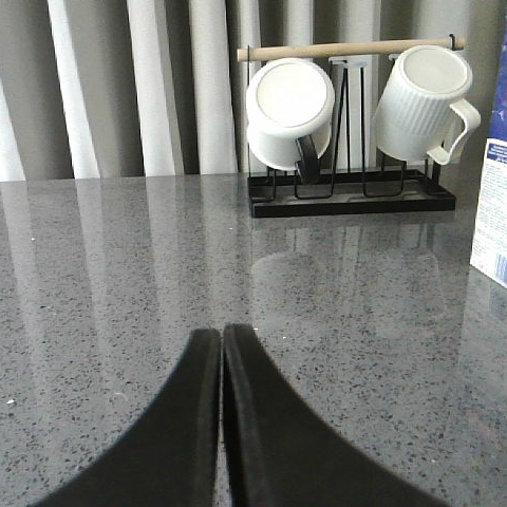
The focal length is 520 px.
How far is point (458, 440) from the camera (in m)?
0.254
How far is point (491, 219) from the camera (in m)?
0.405
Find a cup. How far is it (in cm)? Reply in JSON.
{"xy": [428, 85], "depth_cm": 49.9}
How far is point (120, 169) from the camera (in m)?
0.779
